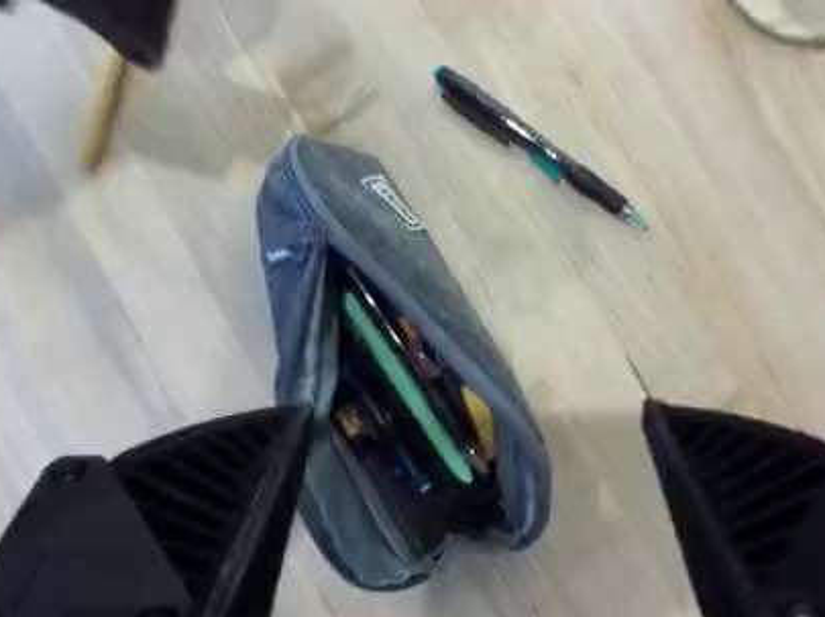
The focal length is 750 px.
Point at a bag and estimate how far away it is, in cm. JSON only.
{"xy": [341, 225], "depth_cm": 32.3}
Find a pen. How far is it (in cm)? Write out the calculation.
Pixel: (489, 115)
Endpoints: (435, 75), (642, 229)
Span in the image = √((642 − 435)² + (229 − 75)²) = 258 px
Physical span ≈ 14.3 cm
Distance = focal length × physical span ÷ span in the image = 750 × 14.3 ÷ 258 = 41.6 cm
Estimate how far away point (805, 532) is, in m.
0.13
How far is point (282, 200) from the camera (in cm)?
35.5
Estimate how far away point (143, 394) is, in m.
0.41
